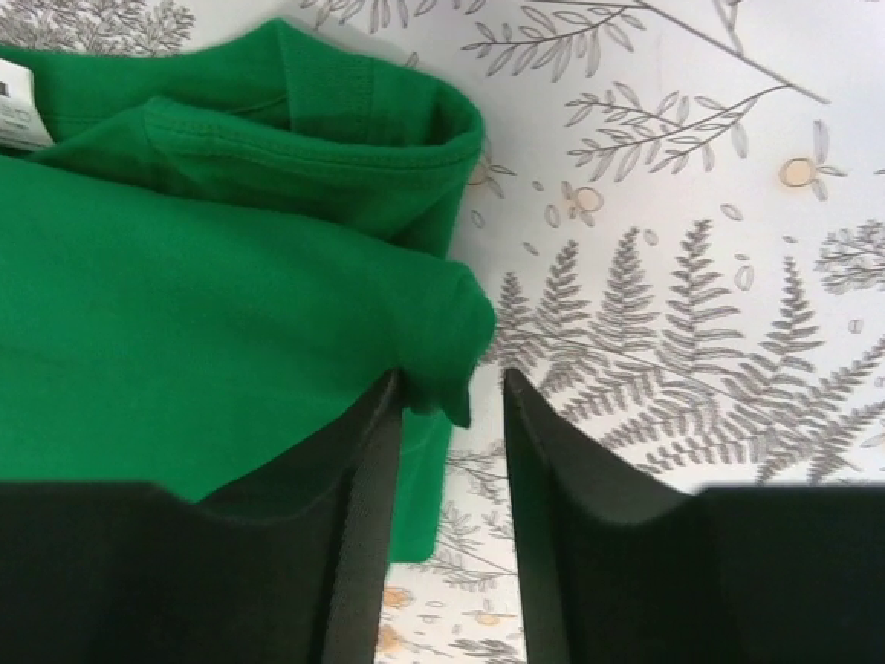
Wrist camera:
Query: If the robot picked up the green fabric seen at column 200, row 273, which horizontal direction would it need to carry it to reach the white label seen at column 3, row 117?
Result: left
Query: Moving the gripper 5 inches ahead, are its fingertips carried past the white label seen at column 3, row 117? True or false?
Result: True.
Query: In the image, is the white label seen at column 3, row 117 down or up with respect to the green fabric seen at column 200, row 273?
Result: up
